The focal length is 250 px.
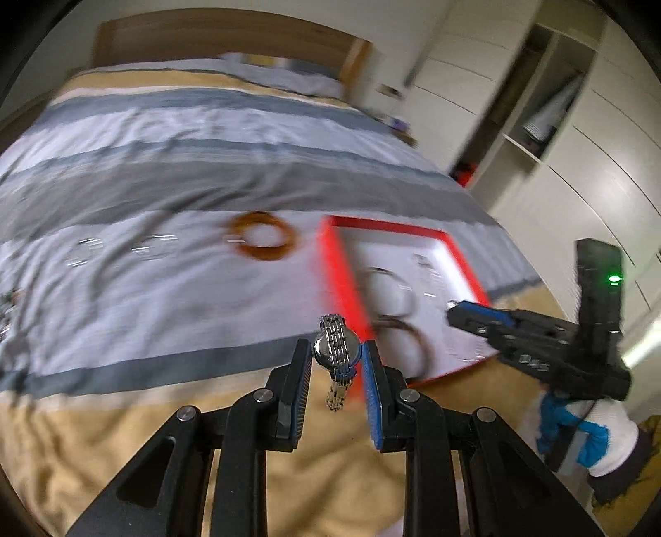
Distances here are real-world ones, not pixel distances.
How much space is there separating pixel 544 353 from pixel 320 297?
0.206 m

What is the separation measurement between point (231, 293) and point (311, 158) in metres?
0.366

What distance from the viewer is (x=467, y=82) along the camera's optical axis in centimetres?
112.7

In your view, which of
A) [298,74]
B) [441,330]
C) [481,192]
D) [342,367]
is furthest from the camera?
[481,192]

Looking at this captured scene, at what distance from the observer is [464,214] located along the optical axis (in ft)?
1.855

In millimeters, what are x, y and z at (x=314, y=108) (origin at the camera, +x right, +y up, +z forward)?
(-90, 713, 873)

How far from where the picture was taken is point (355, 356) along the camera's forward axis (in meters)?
0.110

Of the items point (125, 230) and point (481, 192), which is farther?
point (481, 192)

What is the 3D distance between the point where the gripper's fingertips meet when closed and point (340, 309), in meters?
0.116

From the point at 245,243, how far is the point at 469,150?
173.6cm

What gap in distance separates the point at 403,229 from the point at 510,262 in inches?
13.77

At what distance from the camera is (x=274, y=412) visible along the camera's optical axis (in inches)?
2.78

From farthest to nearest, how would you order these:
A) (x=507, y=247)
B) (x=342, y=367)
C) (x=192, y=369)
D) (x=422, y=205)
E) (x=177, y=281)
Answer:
1. (x=507, y=247)
2. (x=422, y=205)
3. (x=177, y=281)
4. (x=192, y=369)
5. (x=342, y=367)

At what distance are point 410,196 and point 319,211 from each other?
25.6 centimetres

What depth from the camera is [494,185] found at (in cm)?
144.7

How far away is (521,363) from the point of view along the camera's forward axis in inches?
4.90

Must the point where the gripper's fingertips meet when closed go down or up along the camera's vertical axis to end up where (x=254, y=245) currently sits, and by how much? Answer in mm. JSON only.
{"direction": "up", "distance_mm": 75}

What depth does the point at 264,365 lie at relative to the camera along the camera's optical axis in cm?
18.9

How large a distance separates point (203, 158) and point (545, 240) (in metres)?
1.420

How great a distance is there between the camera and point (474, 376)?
10.05 inches

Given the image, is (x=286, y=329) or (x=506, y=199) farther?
(x=506, y=199)

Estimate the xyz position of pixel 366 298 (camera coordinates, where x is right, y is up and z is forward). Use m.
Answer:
(0.034, -0.019, 0.280)

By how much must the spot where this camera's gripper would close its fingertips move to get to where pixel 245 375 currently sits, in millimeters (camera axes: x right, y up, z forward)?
(-69, -37, 47)

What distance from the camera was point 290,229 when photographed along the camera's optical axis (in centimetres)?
30.9

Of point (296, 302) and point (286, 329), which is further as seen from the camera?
point (296, 302)

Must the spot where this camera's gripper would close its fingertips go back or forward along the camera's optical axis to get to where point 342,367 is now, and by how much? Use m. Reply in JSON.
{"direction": "back", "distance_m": 0.023}

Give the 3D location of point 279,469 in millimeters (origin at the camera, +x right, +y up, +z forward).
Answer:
(-39, -129, 136)
